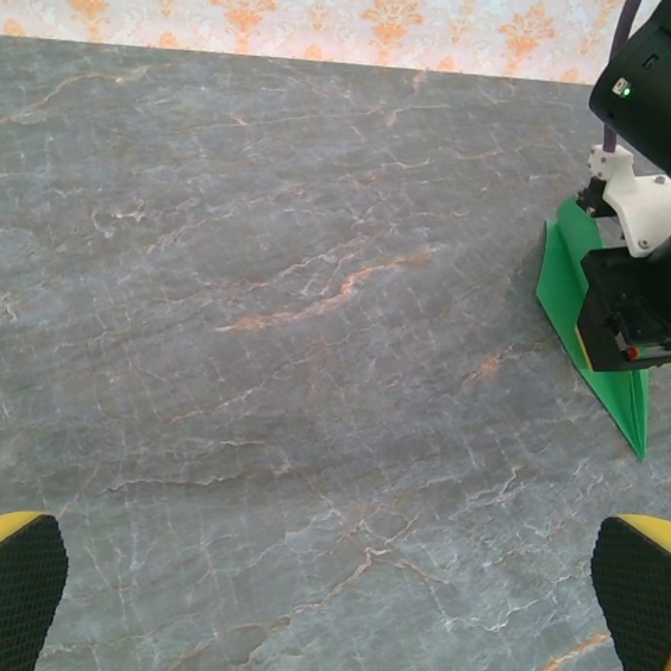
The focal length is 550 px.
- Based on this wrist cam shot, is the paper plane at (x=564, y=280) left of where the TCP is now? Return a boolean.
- false
